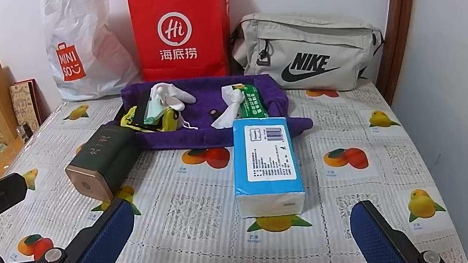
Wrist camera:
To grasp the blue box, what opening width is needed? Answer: 0.09 m
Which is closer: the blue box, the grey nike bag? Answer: the blue box
